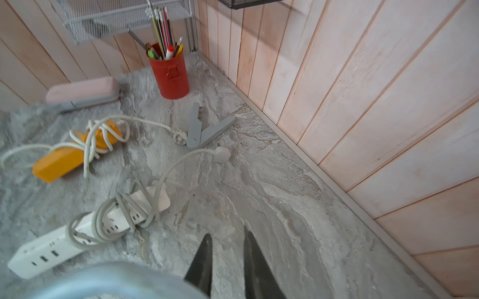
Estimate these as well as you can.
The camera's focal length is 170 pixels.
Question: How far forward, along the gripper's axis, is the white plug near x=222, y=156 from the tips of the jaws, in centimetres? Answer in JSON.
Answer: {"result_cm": 26.9}

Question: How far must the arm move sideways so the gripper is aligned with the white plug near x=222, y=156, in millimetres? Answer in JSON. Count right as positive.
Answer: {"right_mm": -21}

